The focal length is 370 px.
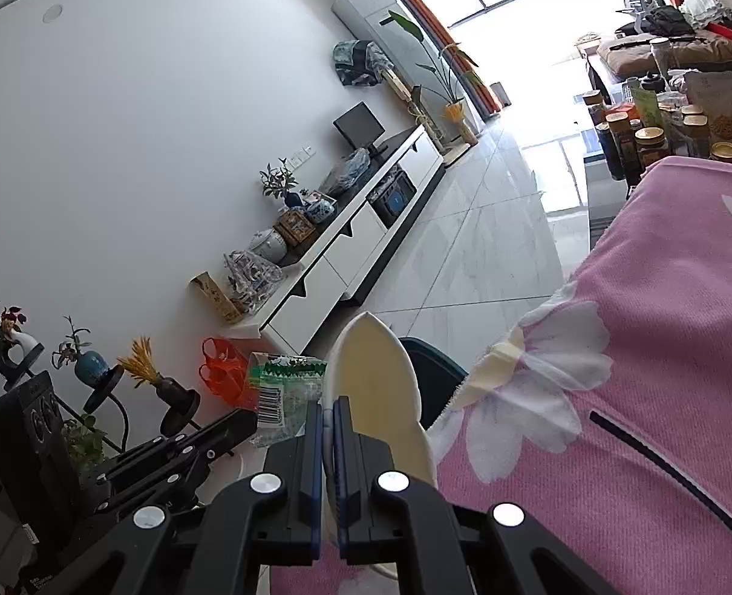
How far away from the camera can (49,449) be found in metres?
0.132

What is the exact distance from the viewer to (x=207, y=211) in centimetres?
180.3

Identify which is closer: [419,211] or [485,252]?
[485,252]

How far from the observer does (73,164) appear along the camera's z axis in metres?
1.323

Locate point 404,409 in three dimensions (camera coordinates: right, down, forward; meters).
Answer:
(0.016, 0.045, 0.145)

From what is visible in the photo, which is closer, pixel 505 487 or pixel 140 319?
pixel 505 487

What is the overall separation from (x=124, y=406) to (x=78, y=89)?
1.702 m

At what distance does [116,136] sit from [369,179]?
4.822ft

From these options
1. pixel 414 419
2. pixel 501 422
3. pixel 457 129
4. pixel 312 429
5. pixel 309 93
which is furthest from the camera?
pixel 457 129

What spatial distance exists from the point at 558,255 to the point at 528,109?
2.261 metres

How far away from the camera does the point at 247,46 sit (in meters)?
2.047

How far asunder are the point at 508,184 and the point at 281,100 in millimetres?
1550

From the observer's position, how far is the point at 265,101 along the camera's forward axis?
2113 millimetres

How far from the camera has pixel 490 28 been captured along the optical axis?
340.7cm

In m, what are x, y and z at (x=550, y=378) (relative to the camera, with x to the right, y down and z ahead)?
(0.098, 0.041, 0.175)

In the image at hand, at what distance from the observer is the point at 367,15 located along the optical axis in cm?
252.5

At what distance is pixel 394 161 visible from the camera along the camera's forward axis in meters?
2.304

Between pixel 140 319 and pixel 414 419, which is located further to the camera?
pixel 140 319

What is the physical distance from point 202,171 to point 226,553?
6.814 ft

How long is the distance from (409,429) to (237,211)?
1.991 m

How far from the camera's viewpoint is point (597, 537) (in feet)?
0.344

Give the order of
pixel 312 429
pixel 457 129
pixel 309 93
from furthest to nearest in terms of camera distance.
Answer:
pixel 457 129 > pixel 309 93 > pixel 312 429

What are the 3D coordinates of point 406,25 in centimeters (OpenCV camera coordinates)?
(40.9, -228.6, 250.7)
